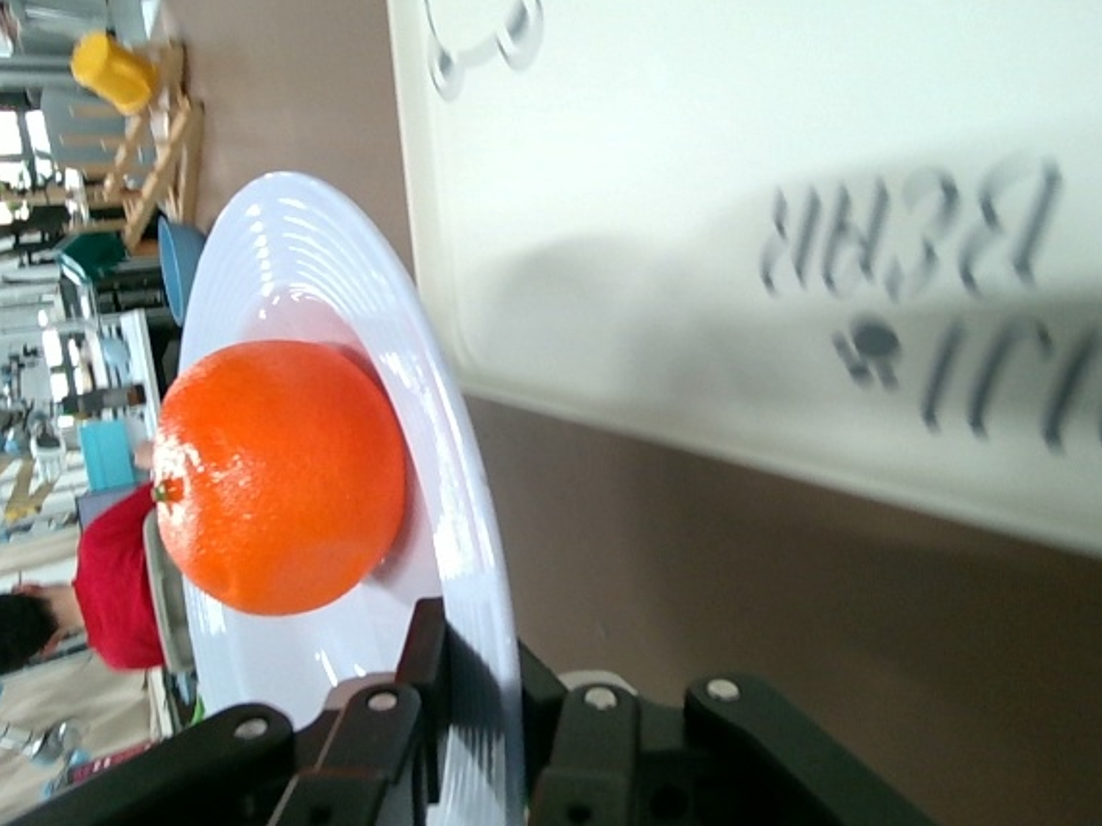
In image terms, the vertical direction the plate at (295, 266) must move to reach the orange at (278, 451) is down.
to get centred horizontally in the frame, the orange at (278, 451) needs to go right.
